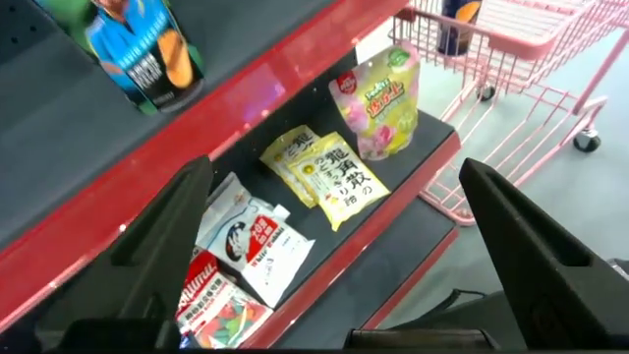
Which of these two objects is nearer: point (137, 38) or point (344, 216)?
point (137, 38)

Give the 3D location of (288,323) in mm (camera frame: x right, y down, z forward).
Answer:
(-45, 250, 574)

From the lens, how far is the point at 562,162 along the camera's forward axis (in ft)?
3.63

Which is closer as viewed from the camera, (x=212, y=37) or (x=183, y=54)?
(x=183, y=54)

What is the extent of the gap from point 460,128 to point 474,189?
125.0 cm

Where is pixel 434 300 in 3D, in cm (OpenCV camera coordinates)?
(37.4, 36.2, 99.0)

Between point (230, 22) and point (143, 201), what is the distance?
0.17 m

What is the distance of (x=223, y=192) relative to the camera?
636mm

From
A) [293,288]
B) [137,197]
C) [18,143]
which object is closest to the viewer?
[137,197]

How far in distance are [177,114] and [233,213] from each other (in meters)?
0.41

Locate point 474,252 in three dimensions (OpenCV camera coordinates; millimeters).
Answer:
(519, 223, 1034)

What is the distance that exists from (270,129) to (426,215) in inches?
22.75

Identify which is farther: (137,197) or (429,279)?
(429,279)

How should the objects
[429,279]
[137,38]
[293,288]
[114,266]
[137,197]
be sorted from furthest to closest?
[429,279] > [293,288] > [137,197] > [137,38] > [114,266]

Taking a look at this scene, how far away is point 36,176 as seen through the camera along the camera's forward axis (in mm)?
240

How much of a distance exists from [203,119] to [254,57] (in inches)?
2.47

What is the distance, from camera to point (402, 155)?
665mm

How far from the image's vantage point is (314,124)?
75.8 cm

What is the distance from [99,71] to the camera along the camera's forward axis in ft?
1.02

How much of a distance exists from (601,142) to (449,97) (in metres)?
0.54

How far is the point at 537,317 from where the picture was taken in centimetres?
8.5

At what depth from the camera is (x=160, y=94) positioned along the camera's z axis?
22.5cm

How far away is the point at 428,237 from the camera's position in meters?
0.98
